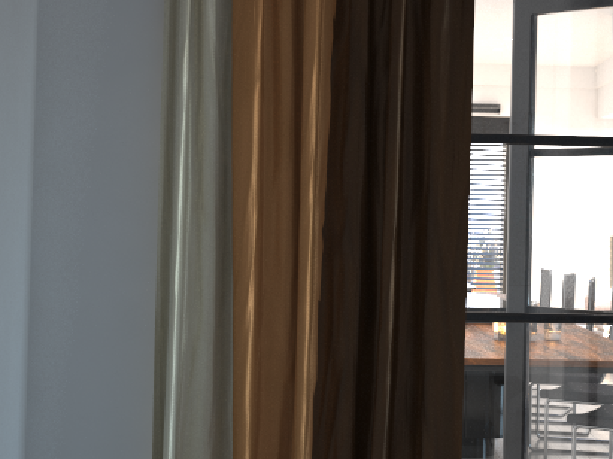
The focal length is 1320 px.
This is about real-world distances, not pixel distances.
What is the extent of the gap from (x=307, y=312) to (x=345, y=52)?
0.68 metres

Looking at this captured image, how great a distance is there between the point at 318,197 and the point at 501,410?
852 mm

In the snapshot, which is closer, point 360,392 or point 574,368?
point 360,392

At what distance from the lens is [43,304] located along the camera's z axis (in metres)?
3.57

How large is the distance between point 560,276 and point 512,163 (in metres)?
0.35

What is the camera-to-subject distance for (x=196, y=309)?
3.49 meters

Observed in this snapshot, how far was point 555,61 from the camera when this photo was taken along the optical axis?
376cm

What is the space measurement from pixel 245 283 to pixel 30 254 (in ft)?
1.94

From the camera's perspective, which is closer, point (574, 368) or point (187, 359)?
point (187, 359)

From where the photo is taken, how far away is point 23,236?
348 centimetres

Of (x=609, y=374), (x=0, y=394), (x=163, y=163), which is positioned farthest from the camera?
(x=609, y=374)

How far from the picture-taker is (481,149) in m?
3.76

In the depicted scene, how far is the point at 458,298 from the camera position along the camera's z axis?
336 centimetres

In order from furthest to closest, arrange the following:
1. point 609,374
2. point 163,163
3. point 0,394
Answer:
point 609,374 > point 163,163 > point 0,394

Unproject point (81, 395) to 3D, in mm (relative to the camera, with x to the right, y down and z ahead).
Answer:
(-592, 439, 3571)

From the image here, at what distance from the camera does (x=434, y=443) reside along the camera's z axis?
335 cm

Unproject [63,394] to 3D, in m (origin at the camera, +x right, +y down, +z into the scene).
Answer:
(-0.64, 0.43, 3.57)

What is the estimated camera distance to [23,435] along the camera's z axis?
354cm

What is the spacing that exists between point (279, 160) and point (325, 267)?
31 centimetres

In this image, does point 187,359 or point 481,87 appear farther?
point 481,87

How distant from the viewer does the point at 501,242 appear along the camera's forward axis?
3.77m

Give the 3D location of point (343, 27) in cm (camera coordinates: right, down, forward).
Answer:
(10, -53, 347)

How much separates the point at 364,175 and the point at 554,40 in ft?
2.48
